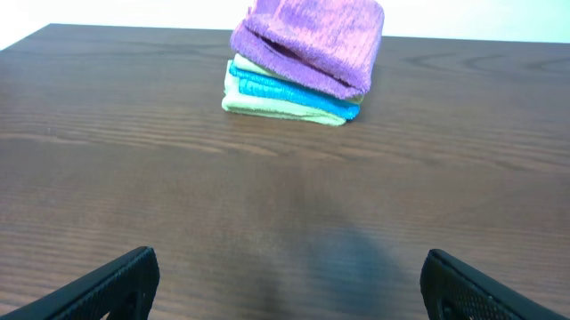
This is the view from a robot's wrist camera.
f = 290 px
the blue cloth at (262, 85) L/R of the gripper ... left
finger-to-pale green cloth at (242, 63) gap (millimeters) ... 275
